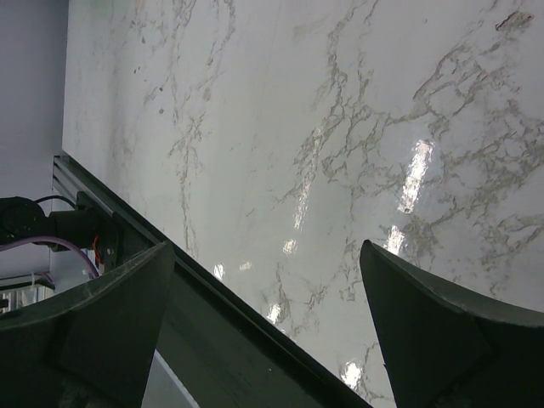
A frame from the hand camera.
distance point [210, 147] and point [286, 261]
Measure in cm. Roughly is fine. 14
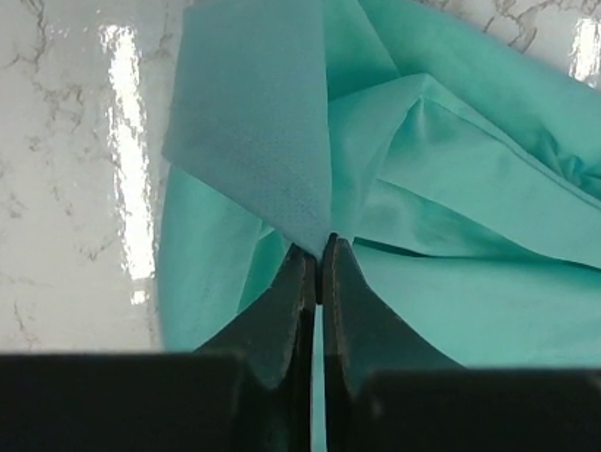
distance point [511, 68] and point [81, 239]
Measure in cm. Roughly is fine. 22
